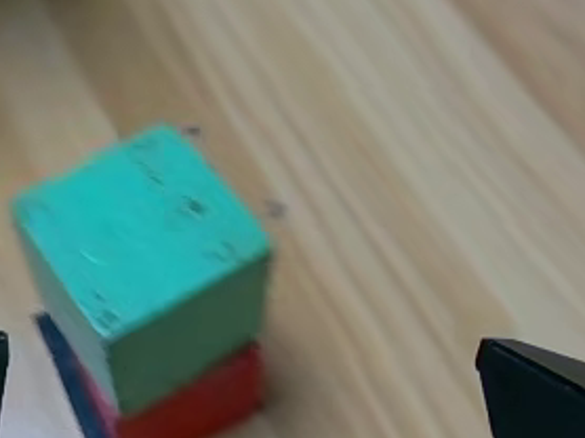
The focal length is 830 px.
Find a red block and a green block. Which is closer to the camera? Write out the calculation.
Red block: pixel (224, 396), depth: about 21.1 cm
Green block: pixel (146, 251), depth: about 17.1 cm
Comparison: 17.1 < 21.1
Answer: green block
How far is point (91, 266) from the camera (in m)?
0.170
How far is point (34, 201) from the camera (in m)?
0.179
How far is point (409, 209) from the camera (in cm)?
26.7
